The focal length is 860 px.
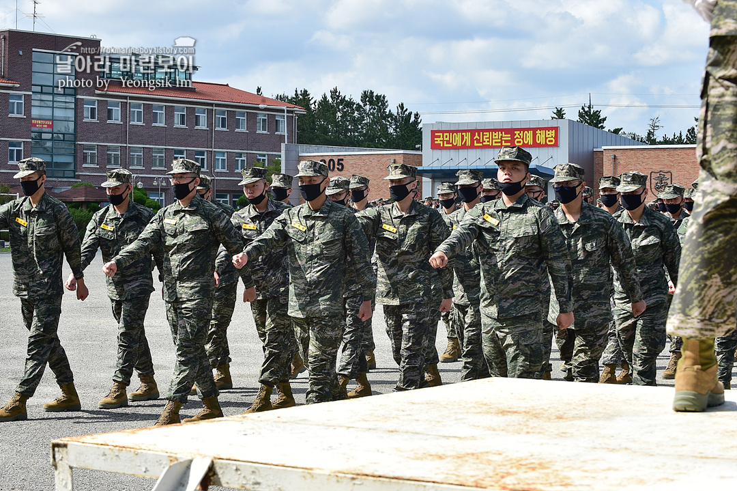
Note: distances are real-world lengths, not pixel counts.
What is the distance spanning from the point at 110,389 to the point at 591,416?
23.3 ft

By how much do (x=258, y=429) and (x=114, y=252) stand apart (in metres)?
6.94

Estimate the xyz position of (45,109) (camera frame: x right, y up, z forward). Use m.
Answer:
(-23.68, 9.95, 63.31)

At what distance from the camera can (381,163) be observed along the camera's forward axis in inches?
2179

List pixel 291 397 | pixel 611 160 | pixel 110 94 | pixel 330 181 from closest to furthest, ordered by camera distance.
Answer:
pixel 291 397
pixel 330 181
pixel 611 160
pixel 110 94

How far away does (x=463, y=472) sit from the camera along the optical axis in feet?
8.22

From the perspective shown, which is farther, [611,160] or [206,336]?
[611,160]

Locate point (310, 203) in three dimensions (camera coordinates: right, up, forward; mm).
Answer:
(-541, 386, 8016)

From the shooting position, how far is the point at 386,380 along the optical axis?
10.3 m

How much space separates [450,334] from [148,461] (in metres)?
9.97

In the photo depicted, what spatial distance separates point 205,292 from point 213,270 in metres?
0.26

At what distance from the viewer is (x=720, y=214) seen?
10.4ft

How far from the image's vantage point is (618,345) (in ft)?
31.7

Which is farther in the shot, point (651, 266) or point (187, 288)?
point (651, 266)

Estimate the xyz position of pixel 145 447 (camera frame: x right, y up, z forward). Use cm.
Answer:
(-75, -68, 289)

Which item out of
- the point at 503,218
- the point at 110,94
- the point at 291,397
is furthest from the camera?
the point at 110,94

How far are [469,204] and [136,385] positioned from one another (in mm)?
5008

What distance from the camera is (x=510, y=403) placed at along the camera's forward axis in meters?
3.95

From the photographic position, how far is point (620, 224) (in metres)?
8.38

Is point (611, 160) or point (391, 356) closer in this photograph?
point (391, 356)

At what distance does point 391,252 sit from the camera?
9.51 meters

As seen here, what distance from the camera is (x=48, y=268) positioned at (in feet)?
27.9

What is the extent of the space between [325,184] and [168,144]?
205 feet
